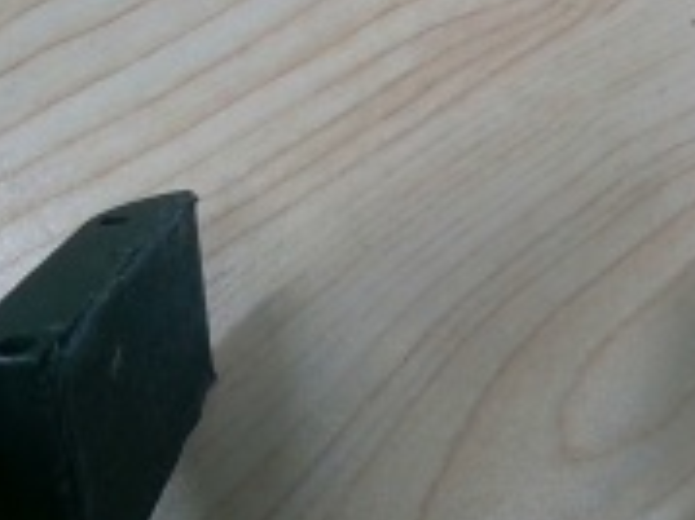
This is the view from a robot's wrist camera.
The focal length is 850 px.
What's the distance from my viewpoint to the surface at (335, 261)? Approx. 4.4 inches
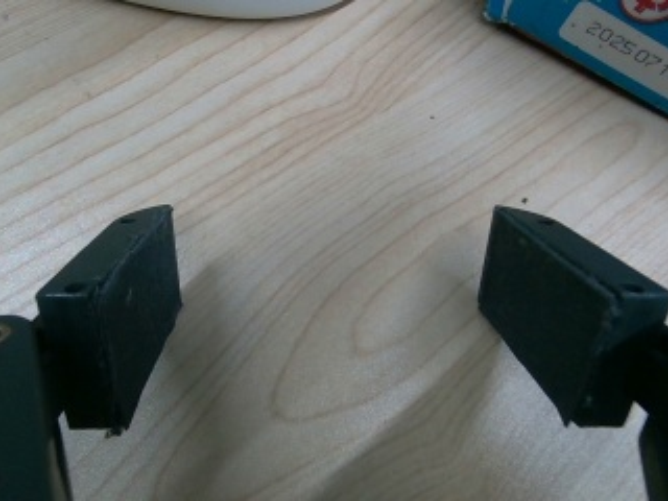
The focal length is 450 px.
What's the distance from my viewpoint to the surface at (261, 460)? Approx. 3.5 inches
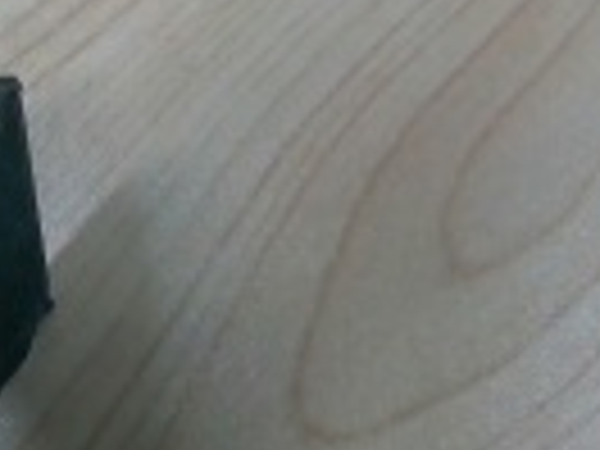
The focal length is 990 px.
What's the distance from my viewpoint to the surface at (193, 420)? Approx. 3.9 inches
